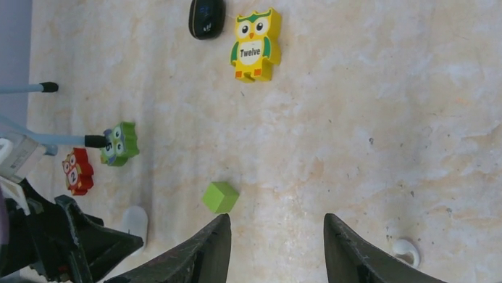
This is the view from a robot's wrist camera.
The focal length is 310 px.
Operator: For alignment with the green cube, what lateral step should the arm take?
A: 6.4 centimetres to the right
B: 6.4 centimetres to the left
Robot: B
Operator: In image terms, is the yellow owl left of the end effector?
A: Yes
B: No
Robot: A
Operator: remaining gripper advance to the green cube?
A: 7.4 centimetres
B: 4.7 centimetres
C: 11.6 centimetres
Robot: C
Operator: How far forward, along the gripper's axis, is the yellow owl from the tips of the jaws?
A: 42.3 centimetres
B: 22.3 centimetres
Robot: B
